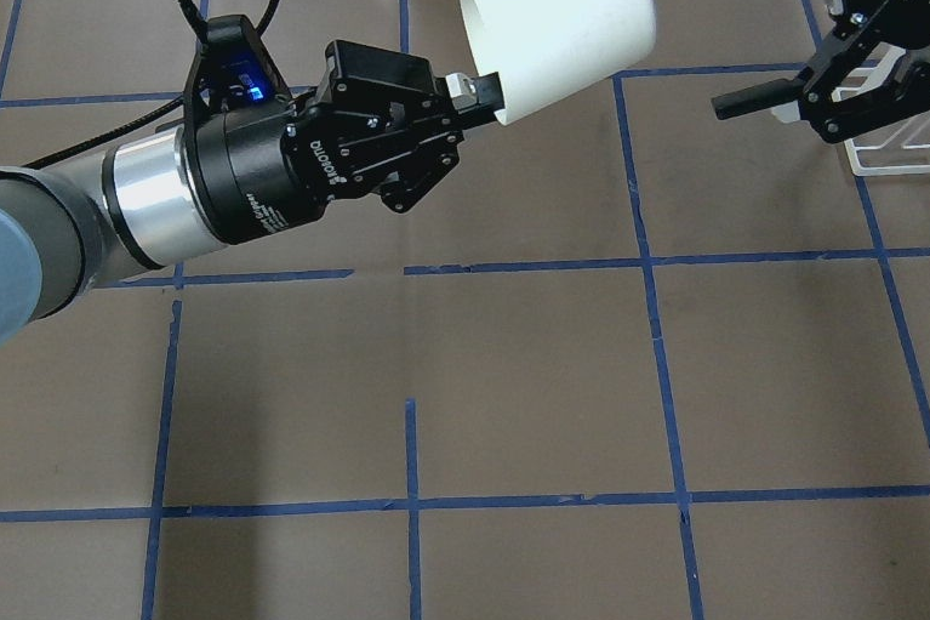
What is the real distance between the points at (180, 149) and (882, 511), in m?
0.69
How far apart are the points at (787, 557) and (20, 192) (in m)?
0.69
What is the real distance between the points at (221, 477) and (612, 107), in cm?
58.0
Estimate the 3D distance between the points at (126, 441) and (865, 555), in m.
0.69
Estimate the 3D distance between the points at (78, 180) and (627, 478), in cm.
55.7
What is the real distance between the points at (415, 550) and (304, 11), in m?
0.65
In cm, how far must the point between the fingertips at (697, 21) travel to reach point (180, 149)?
27.8
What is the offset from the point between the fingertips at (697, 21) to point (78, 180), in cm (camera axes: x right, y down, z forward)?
-32.7, 7.3, 4.9
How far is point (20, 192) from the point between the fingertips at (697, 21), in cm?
35.0
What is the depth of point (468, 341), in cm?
84.6
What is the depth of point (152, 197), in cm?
46.4
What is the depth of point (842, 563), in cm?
74.4
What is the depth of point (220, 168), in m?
0.46
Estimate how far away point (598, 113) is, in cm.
94.8
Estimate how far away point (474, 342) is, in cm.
84.5
